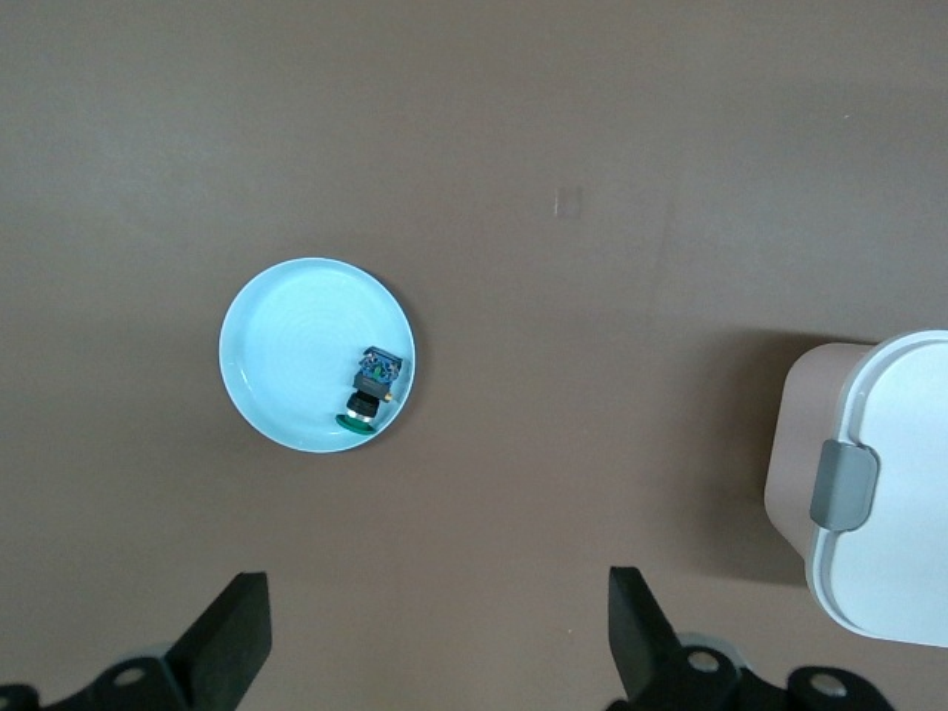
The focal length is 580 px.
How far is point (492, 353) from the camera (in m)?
0.548
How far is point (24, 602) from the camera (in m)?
0.594
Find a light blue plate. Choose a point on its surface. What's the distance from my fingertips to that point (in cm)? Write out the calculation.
Where the fingertips would meet: pixel (442, 578), depth ≈ 16.4 cm
Light blue plate: pixel (301, 325), depth ≈ 54.5 cm
Ahead = object depth − fingertip depth = 54.5 − 16.4 = 38.1 cm
Right of the fingertips ≈ -15.8 cm
Down from the fingertips ≈ -9.7 cm
Straight-line distance = √(ahead² + right² + down²) = √(38.1² + (-15.8)² + (-9.7)²) = 42.4 cm
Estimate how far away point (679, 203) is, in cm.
52.5
